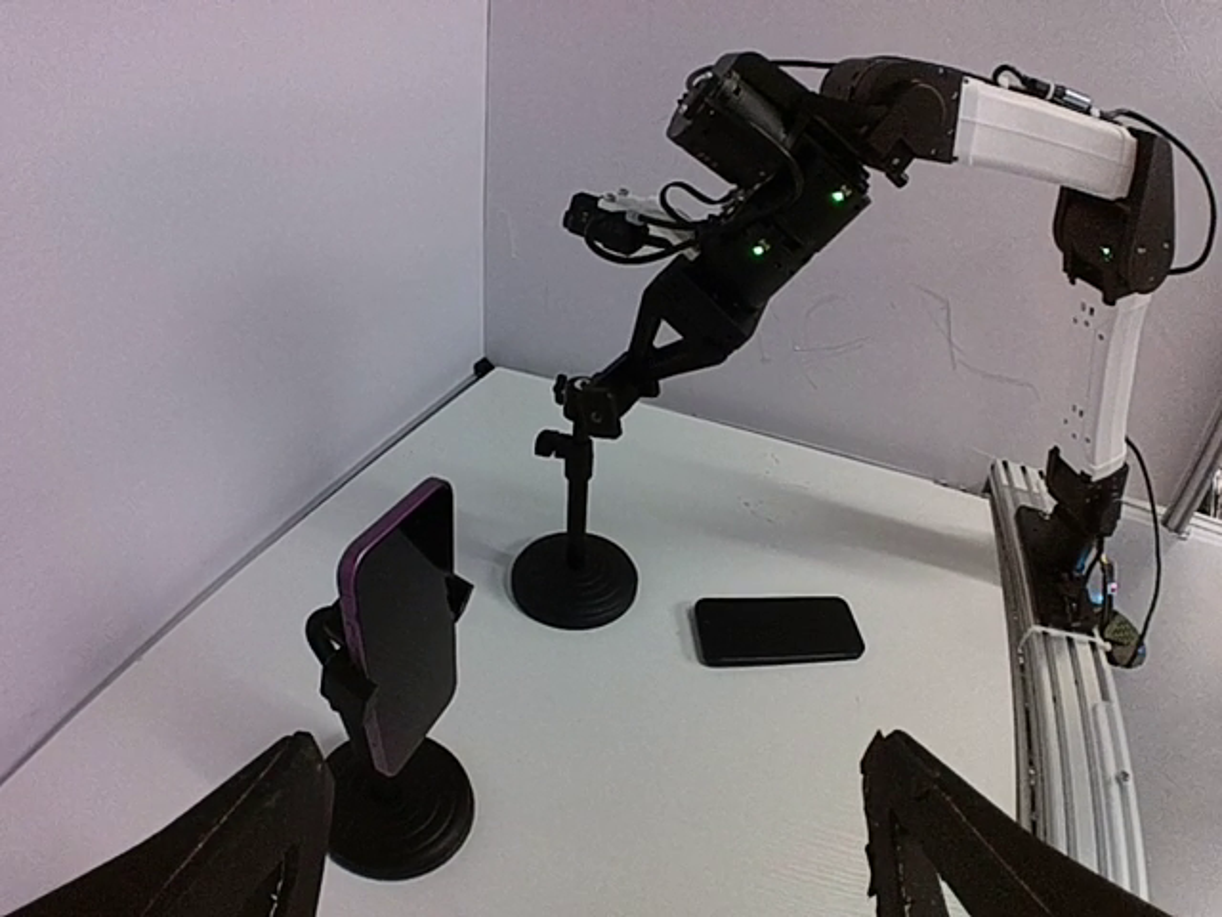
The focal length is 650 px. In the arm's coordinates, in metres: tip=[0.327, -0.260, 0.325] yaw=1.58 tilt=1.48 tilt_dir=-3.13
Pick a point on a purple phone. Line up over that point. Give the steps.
Purple phone: at (401, 621)
Spot straight below the gripper: below the image
Gap right in the image ≈ -0.077 m
Gap up in the image ≈ 0.132 m
Image right, in the arm's axes = (cos(yaw), sin(yaw)) = (cos(1.58), sin(1.58)) = (-0.009, 1.000)
Image up, in the arm's axes = (-sin(yaw), cos(yaw)) = (-1.000, -0.009)
Move = gap right * image right + gap up * image up = -0.077 * (-0.009, 1.000) + 0.132 * (-1.000, -0.009) = (-0.131, -0.078) m
Goal = tip + move = (0.327, -0.260) + (-0.131, -0.078) = (0.196, -0.338) m
Distance to move = sqrt((-0.131)^2 + (-0.078)^2) = 0.152 m
Lined up before the move (within 0.02 m)? 0.152 >= 0.02, so no
